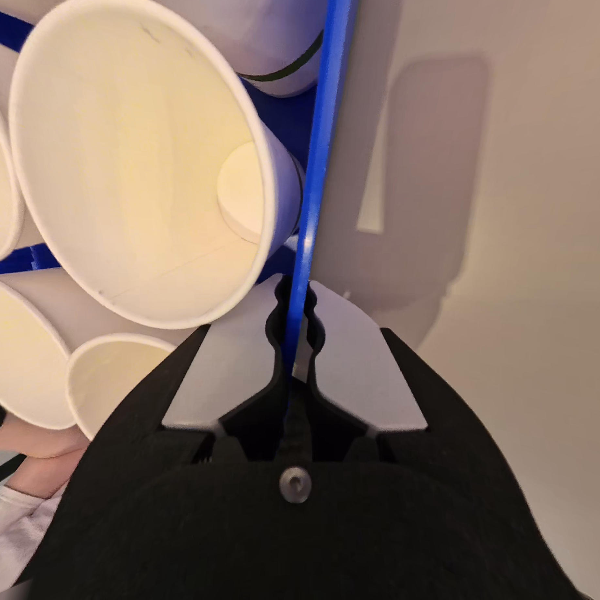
Please report the distance between the lens and the surface at (x=189, y=183).
Options: 12.3 cm | 6.1 cm | 48.7 cm | 24.4 cm

12.3 cm

I want the depth gap: how far behind the surface at (x=69, y=181) is the surface at (x=160, y=186)?
Options: 0.7 cm | 1.3 cm | 2.4 cm

2.4 cm

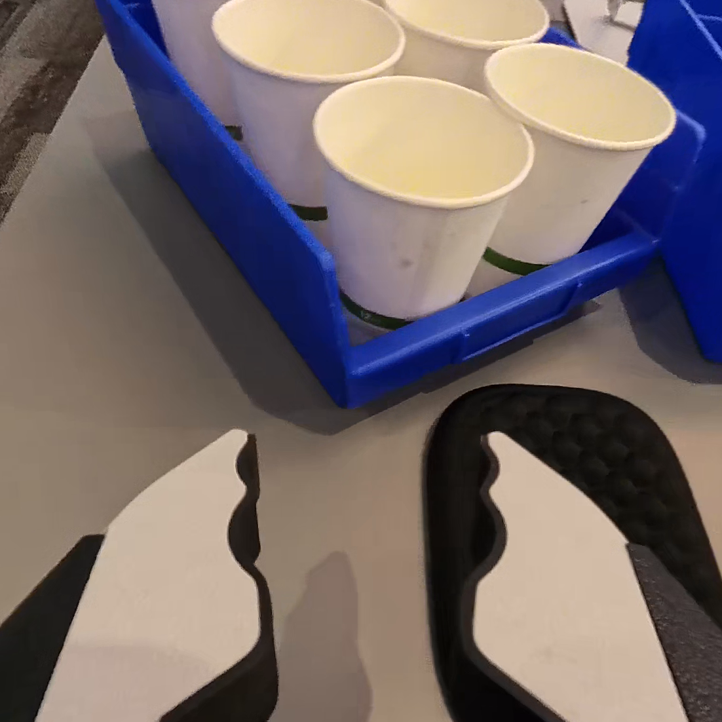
Please report the distance between the lens and the surface at (x=258, y=177).
Options: 13.6 cm | 22.5 cm

22.5 cm

I want the depth gap: how far behind the surface at (x=503, y=181) is the surface at (x=596, y=341)?
Options: 29.2 cm | 8.1 cm | 55.5 cm | 15.4 cm

8.1 cm

